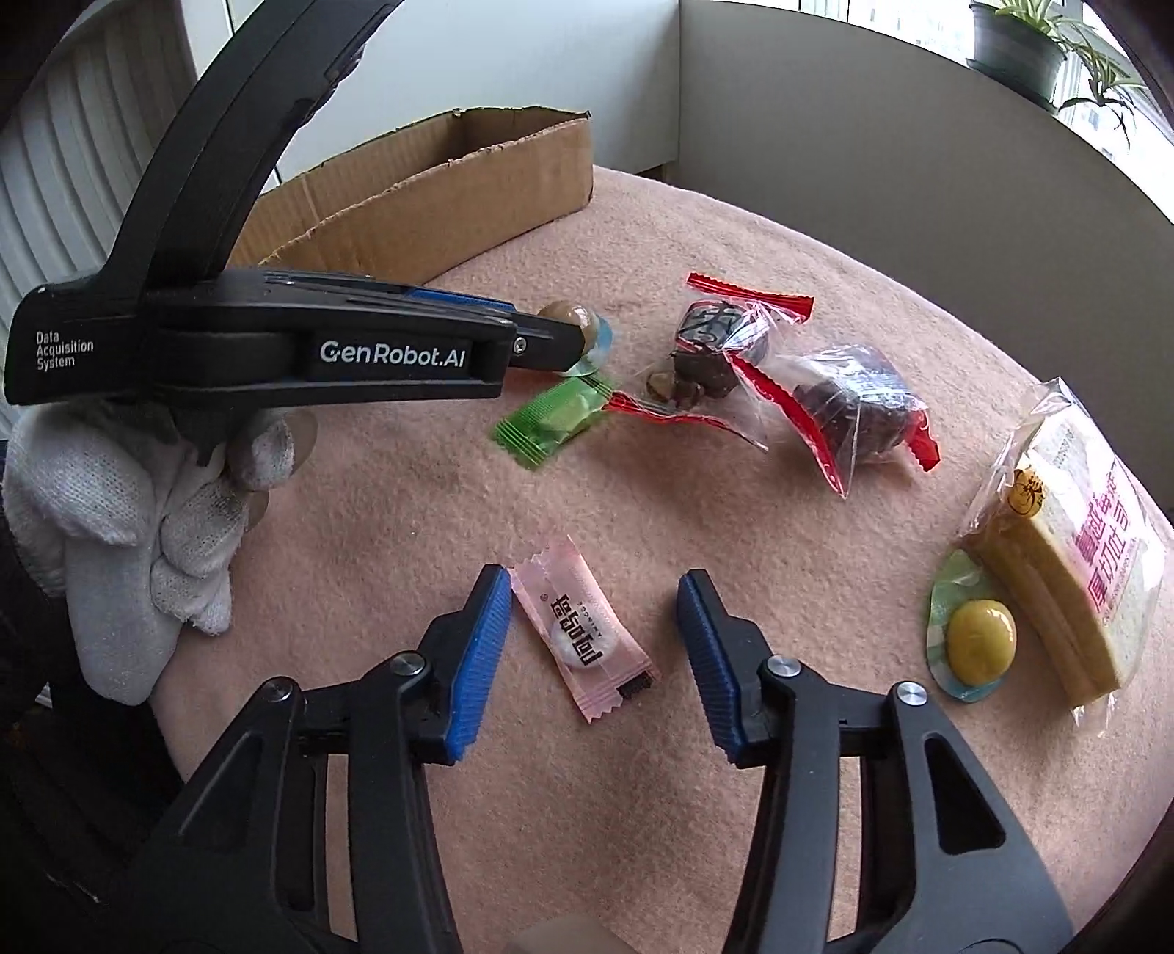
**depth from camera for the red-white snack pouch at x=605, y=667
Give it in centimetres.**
10.7 centimetres

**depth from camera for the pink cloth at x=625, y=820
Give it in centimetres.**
8.5 centimetres

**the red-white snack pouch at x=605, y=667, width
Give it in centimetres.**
2.0 centimetres

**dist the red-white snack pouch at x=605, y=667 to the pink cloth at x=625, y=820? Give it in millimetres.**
42 millimetres

